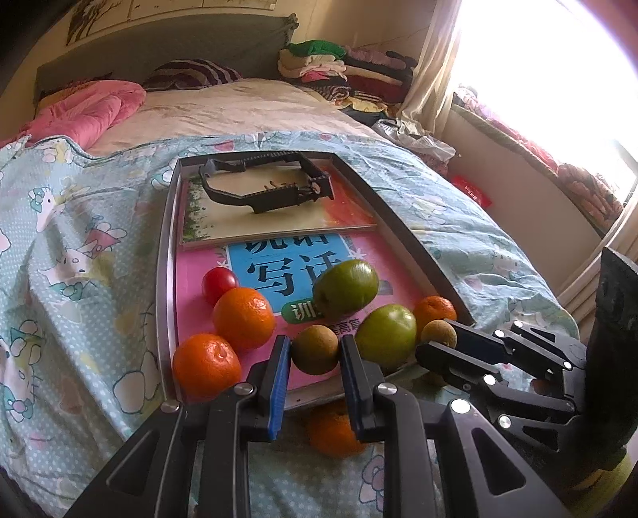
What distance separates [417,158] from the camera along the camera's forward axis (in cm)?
55.8

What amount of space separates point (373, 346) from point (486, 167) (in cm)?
168.7

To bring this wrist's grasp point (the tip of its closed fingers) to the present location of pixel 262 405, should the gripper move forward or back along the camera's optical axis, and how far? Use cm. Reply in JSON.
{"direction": "back", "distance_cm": 5.7}

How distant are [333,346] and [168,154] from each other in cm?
39.2

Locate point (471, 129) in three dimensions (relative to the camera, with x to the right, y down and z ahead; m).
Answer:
(1.055, -1.015, 1.193)

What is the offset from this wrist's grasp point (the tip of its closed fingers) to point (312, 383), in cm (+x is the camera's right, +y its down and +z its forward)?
(-0.3, 3.4, 1.8)

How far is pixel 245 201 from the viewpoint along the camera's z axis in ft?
0.72

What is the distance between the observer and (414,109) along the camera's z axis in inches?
52.25

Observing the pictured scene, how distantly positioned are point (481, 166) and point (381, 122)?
2.395 ft

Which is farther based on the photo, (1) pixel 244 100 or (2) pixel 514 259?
(1) pixel 244 100

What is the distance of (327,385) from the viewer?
14.6cm

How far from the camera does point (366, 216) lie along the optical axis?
26.8 centimetres

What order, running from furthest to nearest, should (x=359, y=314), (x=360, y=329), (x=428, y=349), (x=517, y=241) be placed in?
1. (x=517, y=241)
2. (x=359, y=314)
3. (x=360, y=329)
4. (x=428, y=349)

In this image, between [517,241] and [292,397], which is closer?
[292,397]

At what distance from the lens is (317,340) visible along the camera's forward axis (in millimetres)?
112

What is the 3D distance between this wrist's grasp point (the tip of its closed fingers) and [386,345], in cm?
4.4

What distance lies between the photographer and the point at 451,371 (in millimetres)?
114

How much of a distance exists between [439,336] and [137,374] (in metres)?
0.20

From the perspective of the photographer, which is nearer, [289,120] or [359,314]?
[359,314]

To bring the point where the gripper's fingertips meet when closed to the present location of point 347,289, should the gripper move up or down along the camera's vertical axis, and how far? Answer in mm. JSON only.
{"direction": "up", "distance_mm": 27}

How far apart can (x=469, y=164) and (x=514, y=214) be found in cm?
46.0

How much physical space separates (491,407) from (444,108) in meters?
1.91

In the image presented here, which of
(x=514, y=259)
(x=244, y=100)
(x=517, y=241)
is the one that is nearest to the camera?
(x=514, y=259)

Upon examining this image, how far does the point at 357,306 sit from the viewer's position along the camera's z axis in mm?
166

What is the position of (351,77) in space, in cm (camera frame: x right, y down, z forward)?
(23.4, -136.1, 123.2)

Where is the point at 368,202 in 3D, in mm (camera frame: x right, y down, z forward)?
(62, -92, 281)

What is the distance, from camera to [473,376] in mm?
106
